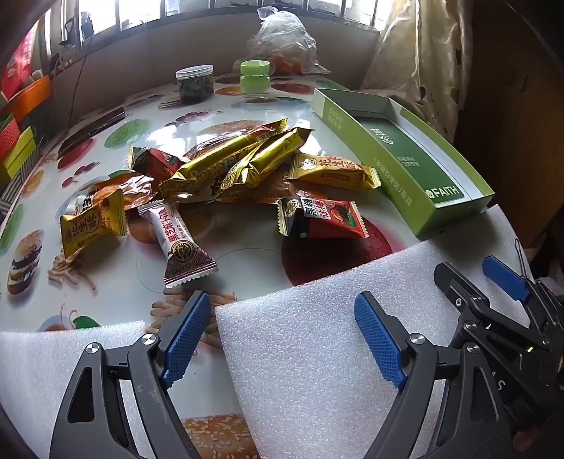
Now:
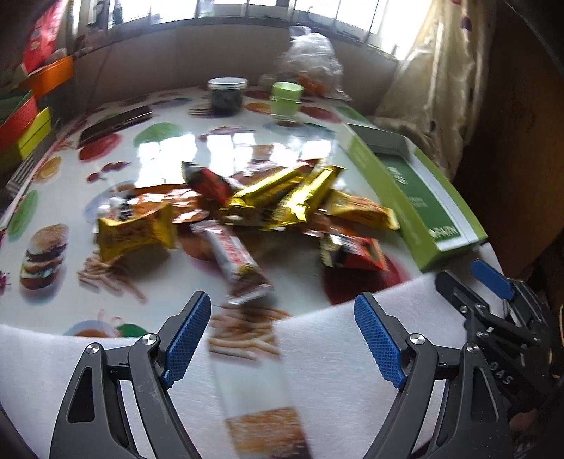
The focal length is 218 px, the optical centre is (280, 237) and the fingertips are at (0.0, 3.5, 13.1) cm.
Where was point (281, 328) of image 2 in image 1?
[225, 316]
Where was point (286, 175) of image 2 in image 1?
[237, 141]
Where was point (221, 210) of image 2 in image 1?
[163, 187]
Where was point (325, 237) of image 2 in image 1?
[283, 203]
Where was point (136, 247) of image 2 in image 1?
[92, 239]
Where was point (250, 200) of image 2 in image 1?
[194, 172]
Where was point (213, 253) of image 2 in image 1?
[155, 235]
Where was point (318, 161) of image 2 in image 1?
[280, 125]
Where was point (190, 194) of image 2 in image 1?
[144, 179]
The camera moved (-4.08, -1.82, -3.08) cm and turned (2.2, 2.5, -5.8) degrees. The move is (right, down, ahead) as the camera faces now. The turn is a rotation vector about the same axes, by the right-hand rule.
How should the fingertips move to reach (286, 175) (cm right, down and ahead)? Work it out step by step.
Match in image 1: (237, 141)
Lens distortion: small
Corrected for the turn = (237, 141) rotated by (-2.2, -2.5, 5.8) degrees = (237, 146)
Parallax in x = 237 - 286 = -49 px
Pixels from centre = 237 - 280 = -43 px
Depth = (focal length * move right - pixels from centre * move ahead) / parallax = (218 * (-4.08) - (-43) * (-3.08)) / (-49) = (-889.44 - 132.44) / (-49) = -1021.88 / (-49) = 20.9 cm
Right of the camera ≈ 0.5 cm
Down from the camera ≈ -6.1 cm
Offset = (right, down, depth) - fingertips = (0.5, -6.1, 20.9) - (0.0, 3.5, 13.1) = (0.5, -9.6, 7.8) cm
Between the fingers? no
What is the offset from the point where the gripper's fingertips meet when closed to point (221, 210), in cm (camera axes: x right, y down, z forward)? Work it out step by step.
Match in image 1: (163, 187)
Lens distortion: too large to triangulate
Estimated depth ≈ 17.5 cm
Right of the camera ≈ -4.9 cm
Down from the camera ≈ -2.2 cm
Offset = (right, down, depth) - fingertips = (-4.9, -2.2, 17.5) - (0.0, 3.5, 13.1) = (-4.9, -5.7, 4.4) cm
Between the fingers? no
